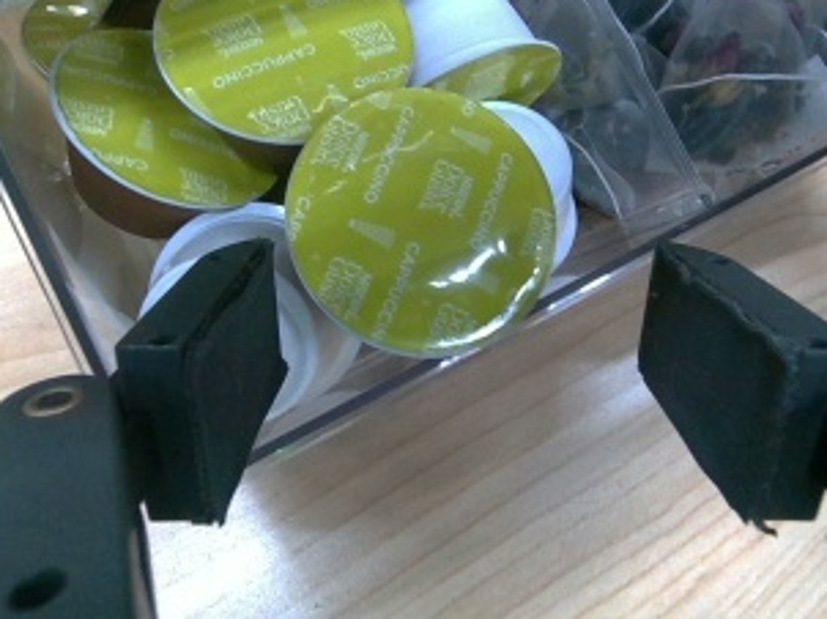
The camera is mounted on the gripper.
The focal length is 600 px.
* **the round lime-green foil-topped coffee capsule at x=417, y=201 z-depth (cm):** 11.2
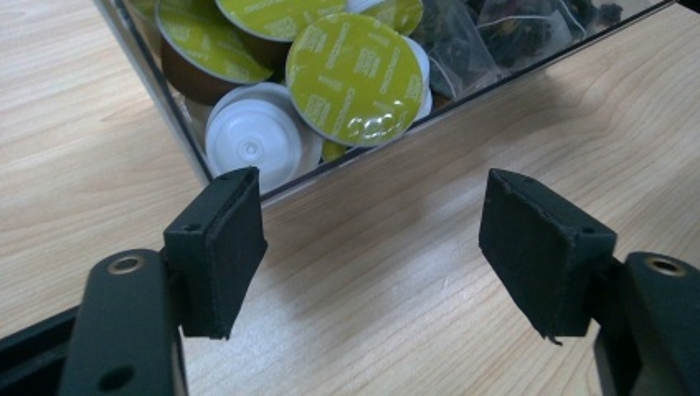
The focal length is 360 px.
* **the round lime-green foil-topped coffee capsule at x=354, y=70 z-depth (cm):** 13.2
